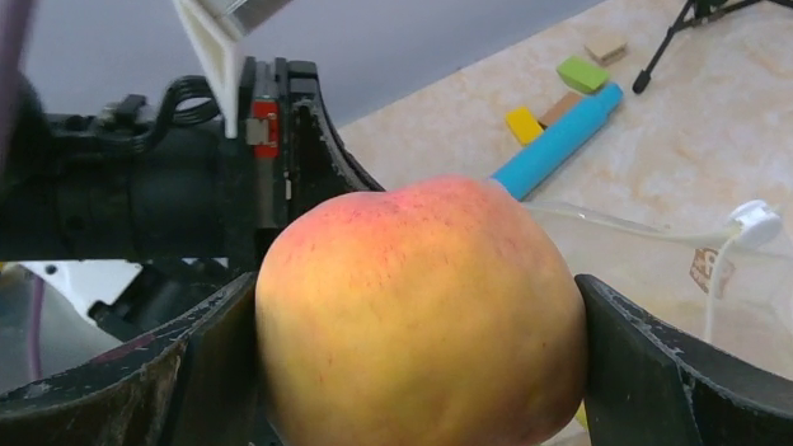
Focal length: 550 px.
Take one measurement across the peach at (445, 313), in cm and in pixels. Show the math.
True size ≈ 7.3 cm
Opposite edges: (272, 420), (555, 247)
Apparent size = sqrt((555 - 272)^2 + (420 - 247)^2) = 332 px
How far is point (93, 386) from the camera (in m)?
0.076
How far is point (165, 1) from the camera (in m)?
0.544
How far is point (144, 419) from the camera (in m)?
0.079
